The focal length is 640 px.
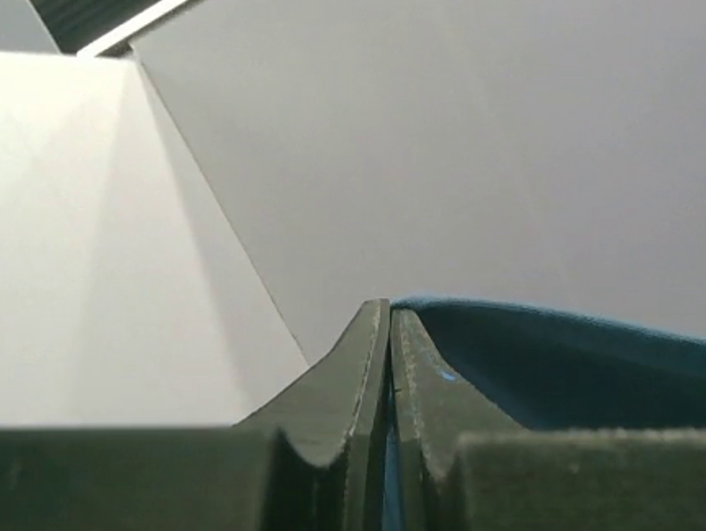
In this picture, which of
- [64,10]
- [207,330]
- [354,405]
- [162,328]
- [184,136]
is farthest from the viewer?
[64,10]

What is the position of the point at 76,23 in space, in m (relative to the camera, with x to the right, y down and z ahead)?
(-1.257, -1.101, 2.948)

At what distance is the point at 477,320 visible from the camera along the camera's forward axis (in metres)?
0.144

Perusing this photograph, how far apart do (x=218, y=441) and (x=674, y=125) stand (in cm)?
89.5

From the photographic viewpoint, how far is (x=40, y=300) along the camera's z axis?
0.556m

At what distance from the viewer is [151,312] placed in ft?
2.240

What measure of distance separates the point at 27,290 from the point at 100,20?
2799 mm

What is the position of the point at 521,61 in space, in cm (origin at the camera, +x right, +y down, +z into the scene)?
(22.0, -26.6, 81.3)

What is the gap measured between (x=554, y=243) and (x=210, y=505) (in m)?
0.875

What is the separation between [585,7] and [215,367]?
634mm

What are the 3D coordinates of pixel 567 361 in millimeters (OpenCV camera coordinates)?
(50, 22, 147)

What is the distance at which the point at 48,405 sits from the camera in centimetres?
51.8

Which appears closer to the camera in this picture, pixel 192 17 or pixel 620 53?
pixel 620 53

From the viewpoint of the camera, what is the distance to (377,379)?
100 millimetres

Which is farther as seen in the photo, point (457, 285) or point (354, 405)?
point (457, 285)

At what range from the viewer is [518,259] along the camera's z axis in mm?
872

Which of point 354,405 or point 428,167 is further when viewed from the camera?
point 428,167

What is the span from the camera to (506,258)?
87.5cm

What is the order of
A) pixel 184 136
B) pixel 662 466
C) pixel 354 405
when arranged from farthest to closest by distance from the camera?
1. pixel 184 136
2. pixel 354 405
3. pixel 662 466

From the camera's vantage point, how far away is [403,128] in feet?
2.810

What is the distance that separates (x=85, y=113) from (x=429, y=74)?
16.61 inches

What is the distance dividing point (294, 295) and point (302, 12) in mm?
389

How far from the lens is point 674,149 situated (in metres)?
0.806
